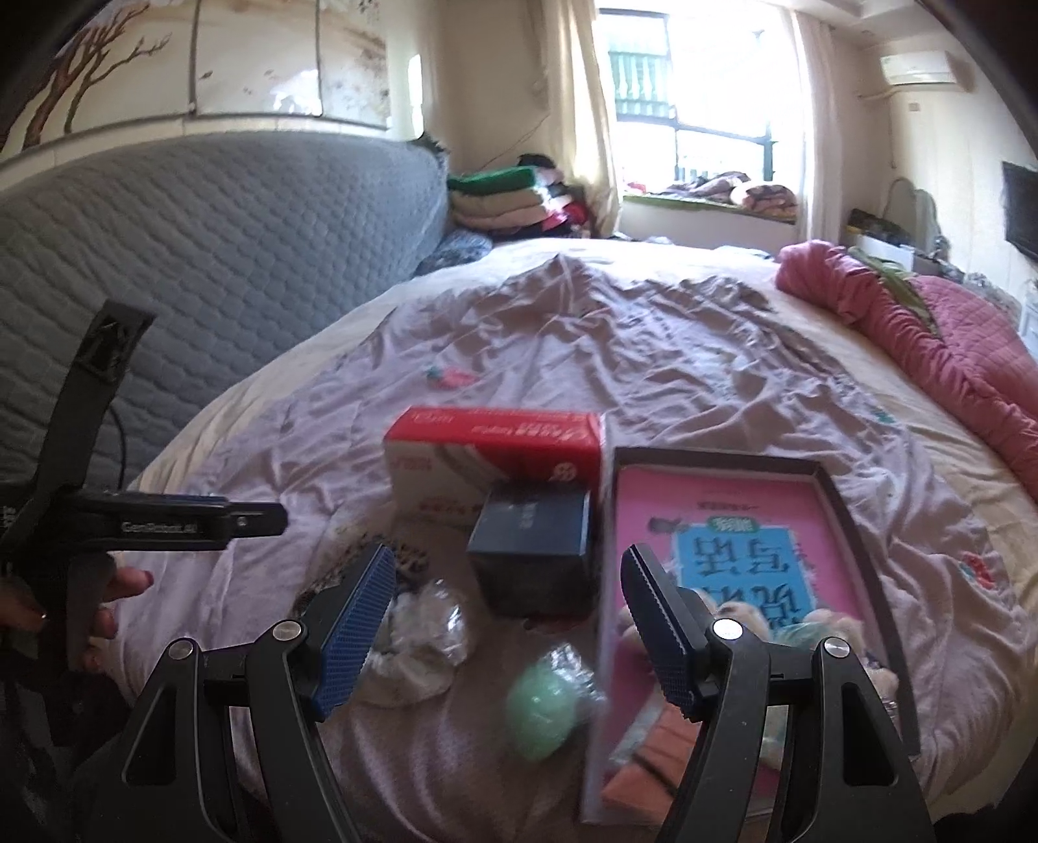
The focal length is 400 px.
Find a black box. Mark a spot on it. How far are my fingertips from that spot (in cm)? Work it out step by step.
Where the fingertips would meet: at (515, 554), depth ~ 12.9 cm
Black box: at (532, 551), depth ~ 23.7 cm
Forward = object depth - fingertip depth = 23.7 - 12.9 = 10.8 cm
Right of the fingertips ~ 1.1 cm
Down from the fingertips ~ 2.9 cm
Distance = sqrt(forward**2 + right**2 + down**2) = sqrt(10.8**2 + 1.1**2 + 2.9**2) = 11.2 cm
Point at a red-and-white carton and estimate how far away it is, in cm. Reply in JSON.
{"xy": [492, 448], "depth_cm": 30.0}
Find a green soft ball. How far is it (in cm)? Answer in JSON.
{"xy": [542, 704], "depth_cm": 17.7}
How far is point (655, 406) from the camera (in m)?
0.47
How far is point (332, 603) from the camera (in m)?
0.08
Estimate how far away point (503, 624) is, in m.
0.26
